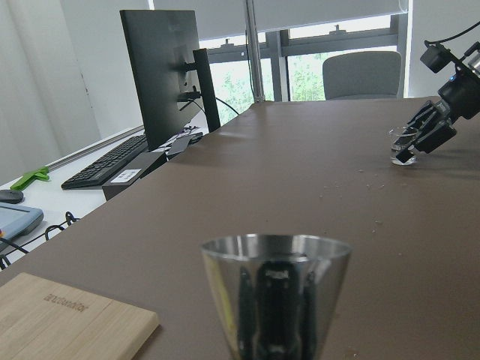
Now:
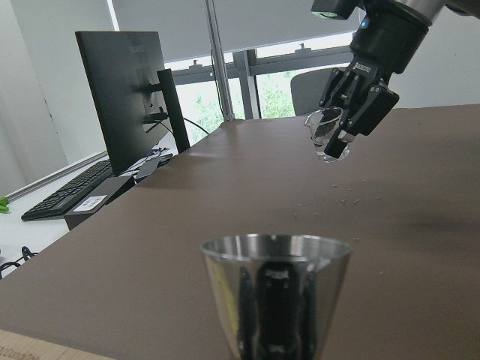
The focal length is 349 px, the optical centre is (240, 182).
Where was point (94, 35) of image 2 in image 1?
[136, 14]
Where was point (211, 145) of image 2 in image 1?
[241, 126]
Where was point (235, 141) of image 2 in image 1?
[264, 122]
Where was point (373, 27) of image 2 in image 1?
moved
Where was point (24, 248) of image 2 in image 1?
[67, 213]
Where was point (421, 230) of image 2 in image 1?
[443, 218]
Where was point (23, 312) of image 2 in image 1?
[71, 268]
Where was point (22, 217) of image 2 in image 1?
[62, 186]
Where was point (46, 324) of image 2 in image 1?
[92, 279]
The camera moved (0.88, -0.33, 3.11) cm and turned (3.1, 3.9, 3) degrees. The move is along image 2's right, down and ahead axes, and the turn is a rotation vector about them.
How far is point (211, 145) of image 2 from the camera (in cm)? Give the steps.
In image 1: (241, 126)
Lens distortion: small
Corrected for the turn = (241, 126) rotated by (-3.1, -3.9, -3) degrees = (215, 146)
Parallax in x = 215 − 211 = 4 px, too small to triangulate
Depth by eye ≈ 104.6 cm
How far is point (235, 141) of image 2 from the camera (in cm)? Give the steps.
In image 1: (264, 122)
Lens distortion: small
Corrected for the turn = (264, 122) rotated by (-3.1, -3.9, -3) degrees = (237, 141)
Parallax in x = 237 − 235 = 2 px, too small to triangulate
Depth by eye ≈ 104.9 cm
